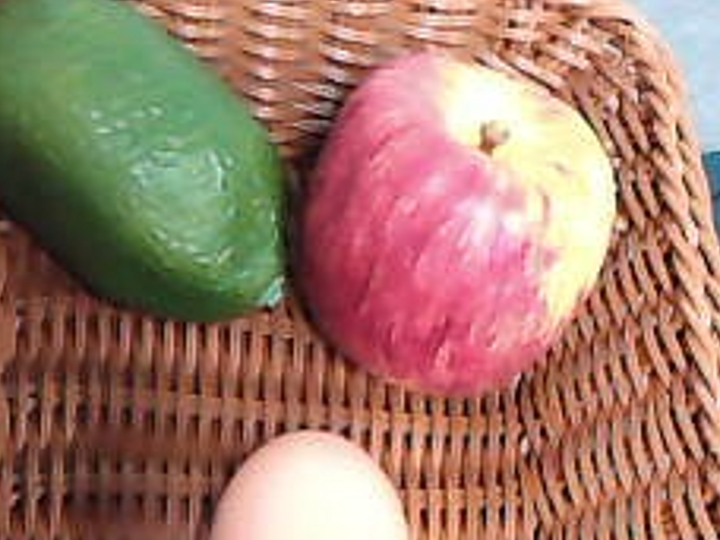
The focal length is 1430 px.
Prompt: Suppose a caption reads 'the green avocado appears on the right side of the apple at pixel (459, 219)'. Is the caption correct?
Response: no

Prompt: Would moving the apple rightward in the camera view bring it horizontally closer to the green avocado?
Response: no

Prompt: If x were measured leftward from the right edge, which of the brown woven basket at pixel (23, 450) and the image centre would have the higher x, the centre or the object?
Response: the object

